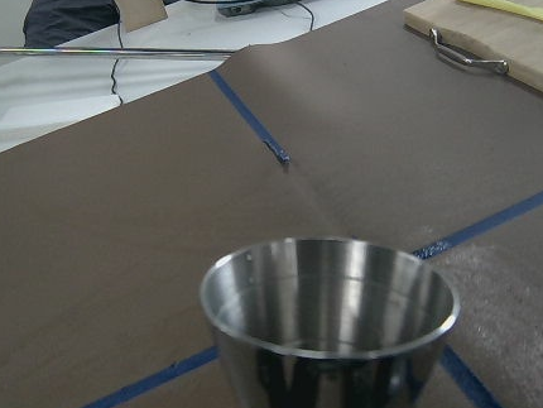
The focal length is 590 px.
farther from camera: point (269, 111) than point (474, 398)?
Yes.
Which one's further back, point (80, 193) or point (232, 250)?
Point (80, 193).
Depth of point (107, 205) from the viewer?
Roughly 50.9 cm.
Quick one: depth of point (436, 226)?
Roughly 38.6 cm.
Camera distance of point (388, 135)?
Roughly 48.3 cm.
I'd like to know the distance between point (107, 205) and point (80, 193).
Roughly 4.2 cm.
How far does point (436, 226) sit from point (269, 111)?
Roughly 23.4 cm.
